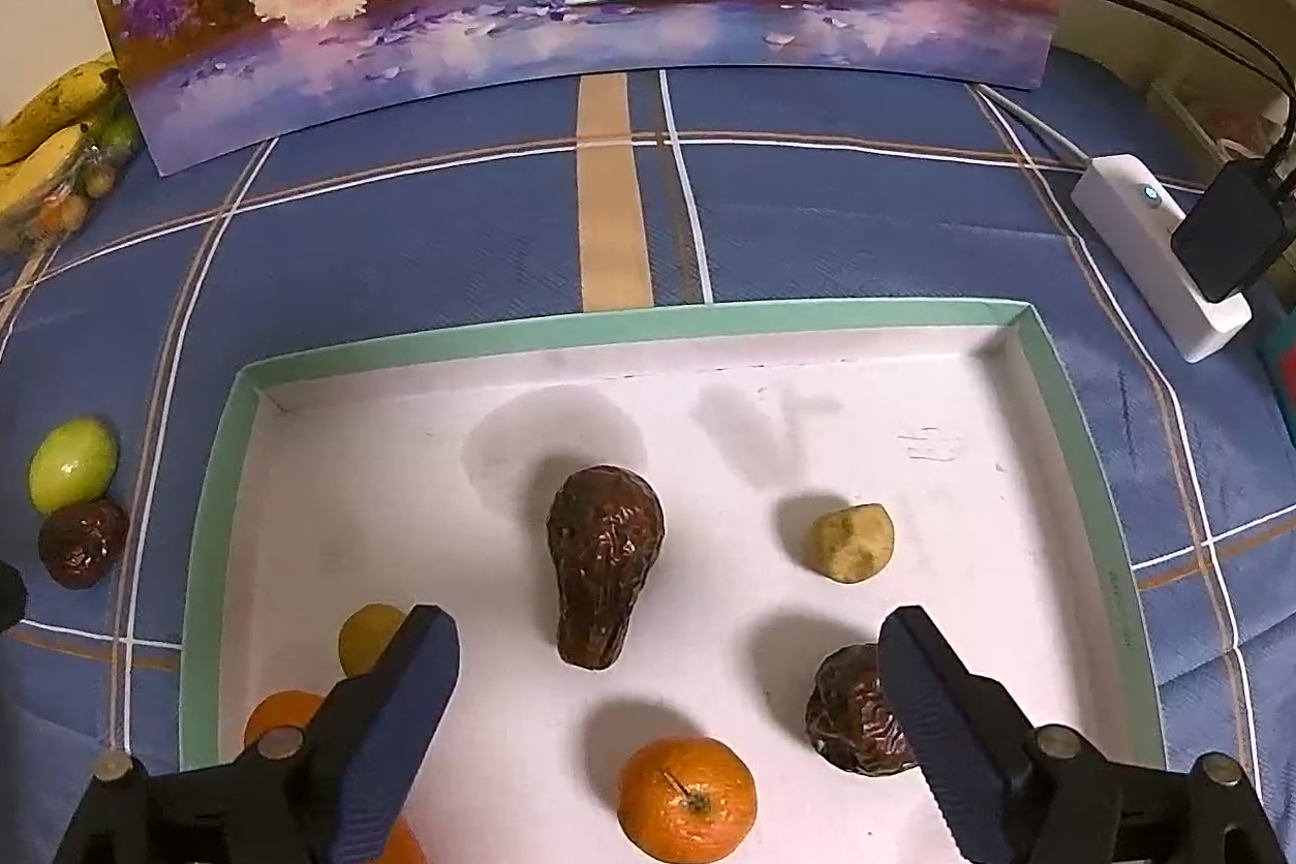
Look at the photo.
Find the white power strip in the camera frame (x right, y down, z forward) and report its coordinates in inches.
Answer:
[9.6, -3.7, 9.0]
